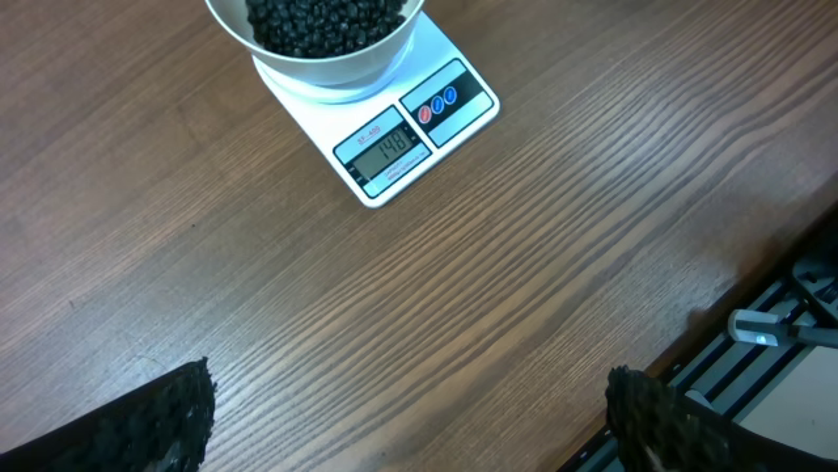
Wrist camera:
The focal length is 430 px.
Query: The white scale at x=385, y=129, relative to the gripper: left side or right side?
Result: Left for the white scale at x=385, y=129.
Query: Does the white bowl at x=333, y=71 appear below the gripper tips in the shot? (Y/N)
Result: N.
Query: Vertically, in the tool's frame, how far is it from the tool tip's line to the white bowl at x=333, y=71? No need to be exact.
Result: Should be 5 cm up.
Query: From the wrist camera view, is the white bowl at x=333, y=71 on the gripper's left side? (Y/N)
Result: Y.
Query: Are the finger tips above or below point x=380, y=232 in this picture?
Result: The finger tips appear below point x=380, y=232 in the picture.
